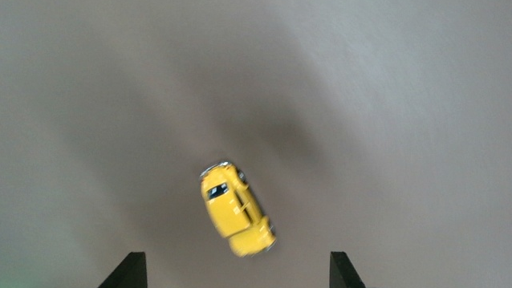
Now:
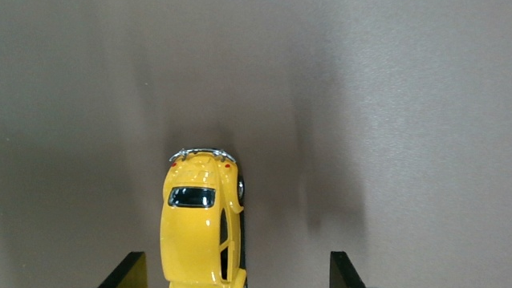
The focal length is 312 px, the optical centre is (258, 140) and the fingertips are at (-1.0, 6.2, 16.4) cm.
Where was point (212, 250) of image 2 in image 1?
[238, 212]
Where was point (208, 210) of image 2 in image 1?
[227, 194]
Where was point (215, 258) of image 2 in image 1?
[241, 215]
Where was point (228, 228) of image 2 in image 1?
[242, 197]
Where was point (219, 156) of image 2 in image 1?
[222, 166]
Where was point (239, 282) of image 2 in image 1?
[264, 223]
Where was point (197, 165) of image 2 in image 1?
[213, 175]
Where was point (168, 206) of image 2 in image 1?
[208, 201]
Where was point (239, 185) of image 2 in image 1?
[240, 174]
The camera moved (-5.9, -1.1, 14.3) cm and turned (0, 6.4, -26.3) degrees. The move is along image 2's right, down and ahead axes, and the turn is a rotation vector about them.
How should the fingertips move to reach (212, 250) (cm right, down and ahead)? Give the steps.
Match in image 1: (238, 212)
Lens distortion: small
Corrected for the turn = (238, 212) rotated by (0, -6.4, 26.3) degrees = (173, 189)
Shift in y = 189 − 250 = -61 px
Pixels from centre = 189 − 140 = 49 px
Depth = (focal length × move down − pixels from centre × move ahead) / shift = (312 × (-1.1) − 49 × 14.3) / (-61) = (-343.2 − 700.7) / (-61) = -1043.9 / (-61) = 17.1 cm
Right of the camera = (x − centre x) × depth / focal length = (212 − 258) × 17.1 / 312 = -2.5 cm
Down from the camera = (y − centre y) × depth / focal length = (250 − 140) × 17.1 / 312 = 6.0 cm
From the fingertips = (right, down, depth) − fingertips = (-2.5, 6.0, 17.1) − (-1.0, 6.2, 16.4) = (-1.5, -0.2, 0.7) cm
Is that point where the fingertips would close? maybe
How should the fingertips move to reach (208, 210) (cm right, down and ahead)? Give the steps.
Match in image 1: (227, 194)
Lens distortion: small
Corrected for the turn = (227, 194) rotated by (0, -6.4, 26.3) degrees = (171, 167)
Shift in y = 167 − 210 = -43 px
Pixels from centre = 167 − 140 = 27 px
Depth = (focal length × move down − pixels from centre × move ahead) / shift = (312 × (-1.1) − 27 × 14.3) / (-43) = (-343.2 − 386.1) / (-43) = -729.3 / (-43) = 17.0 cm
Right of the camera = (x − centre x) × depth / focal length = (208 − 258) × 17.0 / 312 = -2.7 cm
Down from the camera = (y − centre y) × depth / focal length = (210 − 140) × 17.0 / 312 = 3.8 cm
From the fingertips = (right, down, depth) − fingertips = (-2.7, 3.8, 17.0) − (-1.0, 6.2, 16.4) = (-1.7, -2.4, 0.6) cm
Is that point where the fingertips would close? no
